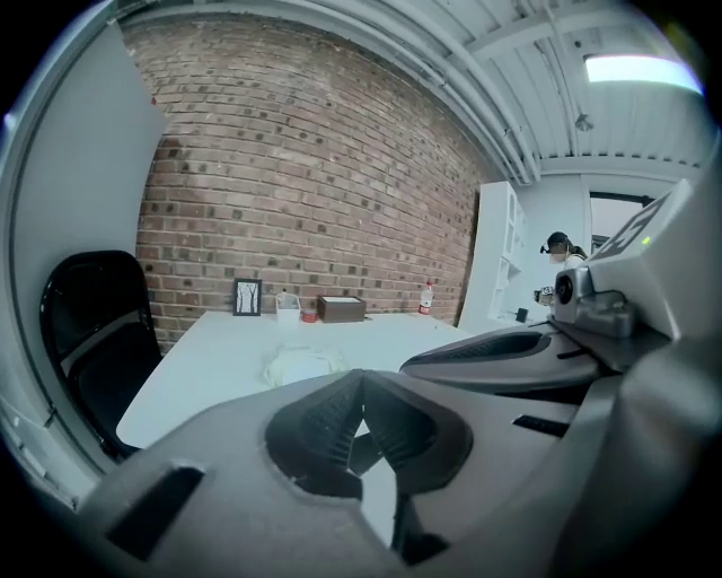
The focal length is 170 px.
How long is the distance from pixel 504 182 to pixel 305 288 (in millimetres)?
1763

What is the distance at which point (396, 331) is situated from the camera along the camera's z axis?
745mm

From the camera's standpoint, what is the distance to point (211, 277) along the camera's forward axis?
559mm

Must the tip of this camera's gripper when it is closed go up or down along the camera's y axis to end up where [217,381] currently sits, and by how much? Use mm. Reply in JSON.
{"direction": "down", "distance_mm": 150}

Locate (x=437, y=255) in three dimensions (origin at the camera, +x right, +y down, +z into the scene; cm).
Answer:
(55.2, -22.3, 116.8)

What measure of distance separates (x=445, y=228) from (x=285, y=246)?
1.092 metres

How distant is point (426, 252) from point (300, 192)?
856mm

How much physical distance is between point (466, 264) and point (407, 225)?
0.808m

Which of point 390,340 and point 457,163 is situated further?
point 457,163

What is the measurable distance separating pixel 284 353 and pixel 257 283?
1.443 feet

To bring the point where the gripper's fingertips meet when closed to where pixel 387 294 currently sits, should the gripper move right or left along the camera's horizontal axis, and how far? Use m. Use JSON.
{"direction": "right", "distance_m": 0.149}

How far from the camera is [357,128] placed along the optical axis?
2.317 ft

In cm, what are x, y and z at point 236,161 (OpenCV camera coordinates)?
(-50.8, -50.8, 50.8)

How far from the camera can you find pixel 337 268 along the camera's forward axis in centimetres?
82.3

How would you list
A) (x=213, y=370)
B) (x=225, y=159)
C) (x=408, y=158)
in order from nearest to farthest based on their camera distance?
(x=213, y=370), (x=225, y=159), (x=408, y=158)

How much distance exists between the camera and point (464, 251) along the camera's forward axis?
1.343m

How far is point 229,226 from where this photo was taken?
1.835 feet

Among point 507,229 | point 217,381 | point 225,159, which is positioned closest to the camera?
point 217,381

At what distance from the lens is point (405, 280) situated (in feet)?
3.461

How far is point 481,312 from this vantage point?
1236 mm

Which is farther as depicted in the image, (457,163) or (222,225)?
(457,163)

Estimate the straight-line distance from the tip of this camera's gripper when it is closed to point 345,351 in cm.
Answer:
44.0

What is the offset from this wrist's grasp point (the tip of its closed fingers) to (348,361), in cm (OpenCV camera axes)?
(-4.6, 16.3, 35.4)

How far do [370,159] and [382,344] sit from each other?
908 millimetres

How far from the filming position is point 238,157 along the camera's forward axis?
0.507 meters

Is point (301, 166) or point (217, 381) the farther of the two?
point (301, 166)

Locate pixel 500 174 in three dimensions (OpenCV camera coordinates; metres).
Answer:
(1.806, -1.456, 1.603)
